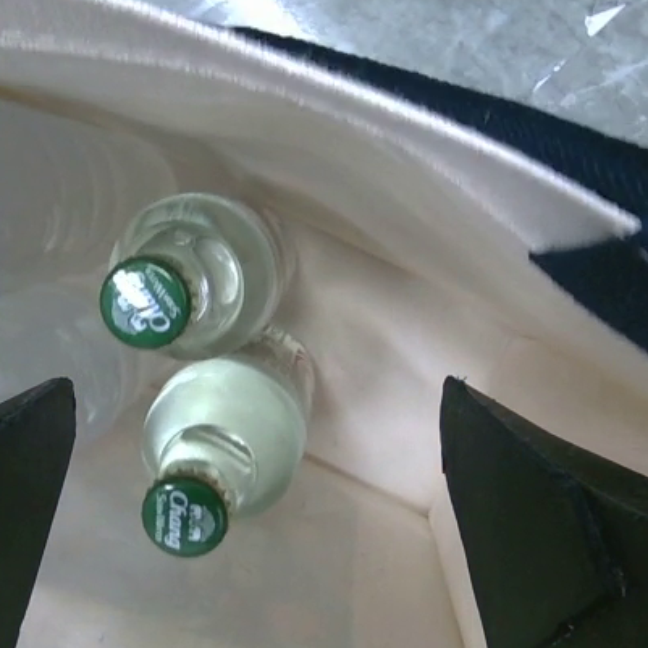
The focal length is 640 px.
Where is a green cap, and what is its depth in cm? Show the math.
Position in the image: (183, 508)
Edges: (143, 517), (227, 517)
Span in the image = 227 - 143 = 84 px
Actual span ~ 2.6 cm
Depth = focal length * actual span / span in the image = 640 * 2.6 / 84 = 19.8 cm
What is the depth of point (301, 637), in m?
0.229
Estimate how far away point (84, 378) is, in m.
0.220
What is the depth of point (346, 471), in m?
0.360
